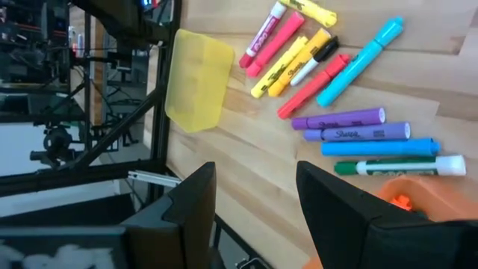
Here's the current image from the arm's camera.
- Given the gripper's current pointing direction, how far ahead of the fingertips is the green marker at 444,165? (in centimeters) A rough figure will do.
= 10
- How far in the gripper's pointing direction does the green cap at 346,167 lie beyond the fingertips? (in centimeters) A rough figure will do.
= 16
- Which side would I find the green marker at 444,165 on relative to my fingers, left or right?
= right
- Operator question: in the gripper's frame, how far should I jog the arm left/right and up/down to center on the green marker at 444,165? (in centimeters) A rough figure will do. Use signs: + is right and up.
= 18, -5
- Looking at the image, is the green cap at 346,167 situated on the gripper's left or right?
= right
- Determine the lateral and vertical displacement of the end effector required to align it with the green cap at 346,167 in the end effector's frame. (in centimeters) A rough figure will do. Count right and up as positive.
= 12, -9
